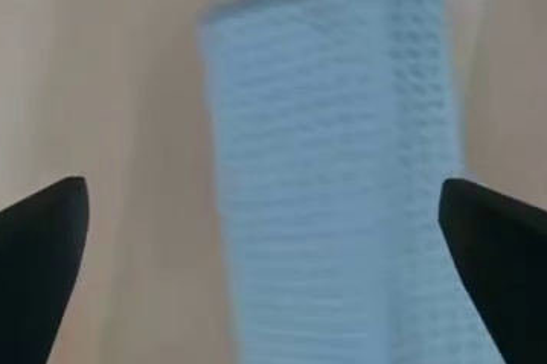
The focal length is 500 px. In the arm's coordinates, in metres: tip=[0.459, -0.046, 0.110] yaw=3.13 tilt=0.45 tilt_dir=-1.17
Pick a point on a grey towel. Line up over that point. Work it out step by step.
Grey towel: pixel (346, 172)
Spot straight below the gripper: (278, 187)
Error right in the picture ≈ 0.026 m
Error up in the picture ≈ 0.006 m
Picture right, in the arm's axes = (cos(yaw), sin(yaw)) = (cos(3.13), sin(3.13)) = (-1.000, 0.012)
Picture up, in the arm's axes = (-sin(yaw), cos(yaw)) = (-0.012, -1.000)
Move = error right × picture right + error up × picture up = 0.026 × (-1.000, 0.012) + 0.006 × (-0.012, -1.000) = (-0.026, -0.006) m
Goal = tip + move = (0.459, -0.046) + (-0.026, -0.006) = (0.433, -0.052) m
Length of the move = √((-0.026)² + (-0.006)²) = 0.027 m
Already lined up (within 0.02 m)? 0.027 ≥ 0.02, so no
